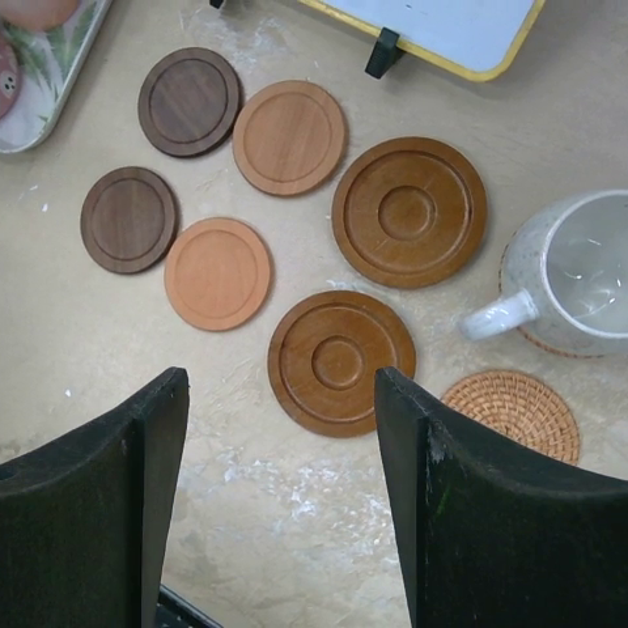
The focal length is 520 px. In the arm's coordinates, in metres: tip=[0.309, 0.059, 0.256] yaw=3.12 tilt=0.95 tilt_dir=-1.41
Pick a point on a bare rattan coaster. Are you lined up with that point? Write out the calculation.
Bare rattan coaster: pixel (509, 402)
Spot straight below the gripper: (360, 353)
Error right in the picture ≈ 0.103 m
Error up in the picture ≈ -0.034 m
Picture right, in the arm's axes = (cos(yaw), sin(yaw)) = (cos(3.12), sin(3.12)) = (-1.000, 0.022)
Picture up, in the arm's axes = (-sin(yaw), cos(yaw)) = (-0.022, -1.000)
Move = error right * picture right + error up * picture up = 0.103 * (-1.000, 0.022) + (-0.034) * (-0.022, -1.000) = (-0.102, 0.036) m
Target = tip + move = (0.309, 0.059) + (-0.102, 0.036) = (0.207, 0.095) m
Distance to move = sqrt((-0.102)^2 + 0.036^2) = 0.108 m
Lined up (within 0.02 m)? 0.108 >= 0.02, so no
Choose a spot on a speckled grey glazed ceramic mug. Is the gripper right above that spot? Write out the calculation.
Speckled grey glazed ceramic mug: pixel (597, 274)
Spot straight below the gripper: (360, 353)
Error right in the picture ≈ 0.159 m
Error up in the picture ≈ 0.053 m
Picture right, in the arm's axes = (cos(yaw), sin(yaw)) = (cos(3.12), sin(3.12)) = (-1.000, 0.022)
Picture up, in the arm's axes = (-sin(yaw), cos(yaw)) = (-0.022, -1.000)
Move = error right * picture right + error up * picture up = 0.159 * (-1.000, 0.022) + 0.053 * (-0.022, -1.000) = (-0.160, -0.050) m
Target = tip + move = (0.309, 0.059) + (-0.160, -0.050) = (0.149, 0.009) m
Distance to move = sqrt((-0.160)^2 + (-0.050)^2) = 0.168 m
Lined up (within 0.02 m)? 0.168 >= 0.02, so no
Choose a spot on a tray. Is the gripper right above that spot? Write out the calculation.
Tray: pixel (54, 55)
Spot straight below the gripper: (360, 353)
Error right in the picture ≈ -0.265 m
Error up in the picture ≈ 0.259 m
Picture right, in the arm's axes = (cos(yaw), sin(yaw)) = (cos(3.12), sin(3.12)) = (-1.000, 0.022)
Picture up, in the arm's axes = (-sin(yaw), cos(yaw)) = (-0.022, -1.000)
Move = error right * picture right + error up * picture up = -0.265 * (-1.000, 0.022) + 0.259 * (-0.022, -1.000) = (0.259, -0.265) m
Target = tip + move = (0.309, 0.059) + (0.259, -0.265) = (0.568, -0.206) m
Distance to move = sqrt(0.259^2 + (-0.265)^2) = 0.371 m
Lined up (within 0.02 m)? 0.371 >= 0.02, so no
